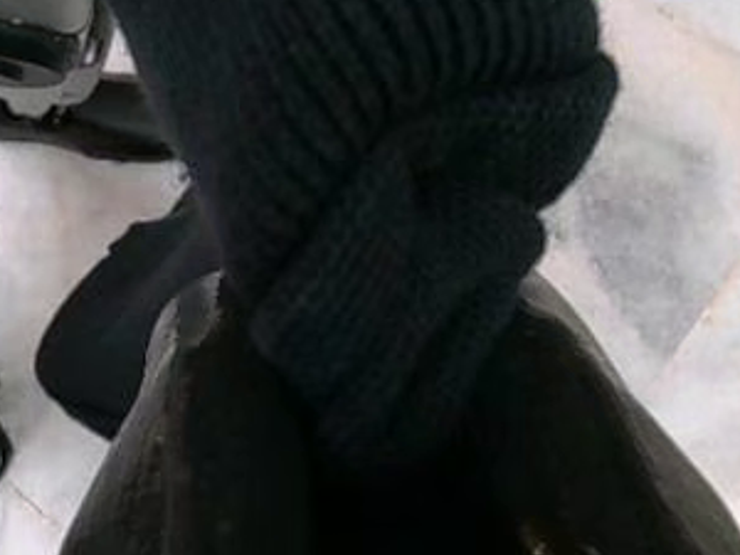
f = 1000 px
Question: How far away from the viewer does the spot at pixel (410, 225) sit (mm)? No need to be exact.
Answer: ~63 millimetres.

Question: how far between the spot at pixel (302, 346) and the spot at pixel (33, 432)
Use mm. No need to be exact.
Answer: ~712 millimetres.

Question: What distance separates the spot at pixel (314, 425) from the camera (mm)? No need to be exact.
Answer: ~63 millimetres.

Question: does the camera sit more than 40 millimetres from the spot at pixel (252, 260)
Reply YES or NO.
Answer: YES.

